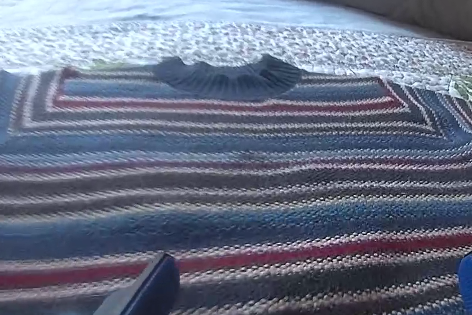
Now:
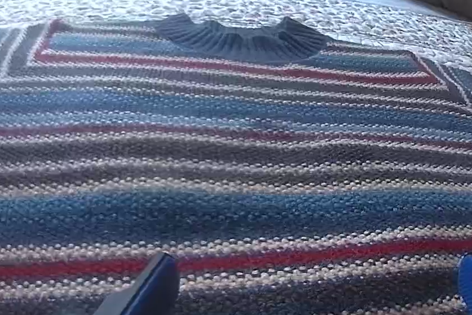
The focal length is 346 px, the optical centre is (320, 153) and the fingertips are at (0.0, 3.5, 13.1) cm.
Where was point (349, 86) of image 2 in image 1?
[320, 116]
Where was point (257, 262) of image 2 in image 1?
[244, 261]
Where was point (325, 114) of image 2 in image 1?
[298, 143]
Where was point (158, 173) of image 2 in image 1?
[169, 199]
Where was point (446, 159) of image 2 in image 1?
[401, 175]
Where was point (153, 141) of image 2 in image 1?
[162, 175]
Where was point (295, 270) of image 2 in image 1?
[271, 266]
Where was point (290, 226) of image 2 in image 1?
[269, 234]
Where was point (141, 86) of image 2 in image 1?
[147, 128]
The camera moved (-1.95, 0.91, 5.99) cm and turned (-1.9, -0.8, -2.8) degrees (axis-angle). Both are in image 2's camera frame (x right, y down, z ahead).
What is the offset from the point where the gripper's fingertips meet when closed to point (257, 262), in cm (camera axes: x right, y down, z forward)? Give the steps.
In image 1: (244, 261)
Lens distortion: too large to triangulate
Depth ≈ 15.3 cm
Right of the camera ≈ -2.9 cm
Down from the camera ≈ 5.1 cm
From the fingertips = (right, down, depth) − fingertips = (-2.9, 5.1, 15.3) − (0.0, 3.5, 13.1) = (-2.9, 1.6, 2.2) cm
Would closing now pinch that exact spot? no
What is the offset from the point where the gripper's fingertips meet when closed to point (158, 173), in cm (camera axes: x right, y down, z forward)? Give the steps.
In image 1: (169, 199)
Lens distortion: too large to triangulate
Depth ≈ 17.1 cm
Right of the camera ≈ -8.7 cm
Down from the camera ≈ 1.0 cm
From the fingertips = (right, down, depth) − fingertips = (-8.7, 1.0, 17.1) − (0.0, 3.5, 13.1) = (-8.7, -2.5, 4.0) cm
Would closing now pinch that exact spot? no
